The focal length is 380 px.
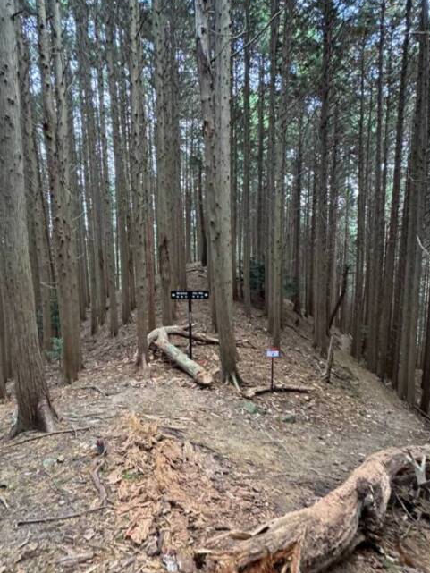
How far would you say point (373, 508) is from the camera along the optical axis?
3376mm

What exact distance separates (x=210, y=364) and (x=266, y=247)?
782 cm

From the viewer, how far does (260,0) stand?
1300 centimetres

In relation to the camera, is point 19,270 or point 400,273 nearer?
point 19,270

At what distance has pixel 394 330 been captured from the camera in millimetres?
13270

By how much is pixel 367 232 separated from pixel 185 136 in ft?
38.5

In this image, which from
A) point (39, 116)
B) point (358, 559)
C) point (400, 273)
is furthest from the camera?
point (39, 116)

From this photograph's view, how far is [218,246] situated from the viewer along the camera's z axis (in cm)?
729

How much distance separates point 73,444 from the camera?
434 cm

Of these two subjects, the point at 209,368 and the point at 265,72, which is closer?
the point at 209,368

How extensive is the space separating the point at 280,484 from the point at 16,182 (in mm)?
4599

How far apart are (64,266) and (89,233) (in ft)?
27.7

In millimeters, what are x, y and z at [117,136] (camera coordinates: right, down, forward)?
(-2835, -4307, 11293)

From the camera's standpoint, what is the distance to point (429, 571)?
297 cm

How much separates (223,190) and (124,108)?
605 centimetres

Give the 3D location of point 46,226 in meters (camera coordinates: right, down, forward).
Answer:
(-4.97, -1.72, 11.25)

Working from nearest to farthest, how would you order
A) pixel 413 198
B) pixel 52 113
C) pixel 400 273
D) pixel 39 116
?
pixel 52 113 → pixel 413 198 → pixel 400 273 → pixel 39 116

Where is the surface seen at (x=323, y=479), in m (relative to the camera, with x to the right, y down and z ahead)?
(1.23, 2.21, 4.29)

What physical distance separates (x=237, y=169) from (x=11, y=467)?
15.7 meters

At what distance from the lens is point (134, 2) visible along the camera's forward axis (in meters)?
7.40

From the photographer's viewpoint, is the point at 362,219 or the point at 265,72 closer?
the point at 265,72

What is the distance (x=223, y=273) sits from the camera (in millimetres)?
7337

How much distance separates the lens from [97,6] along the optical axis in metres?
11.0
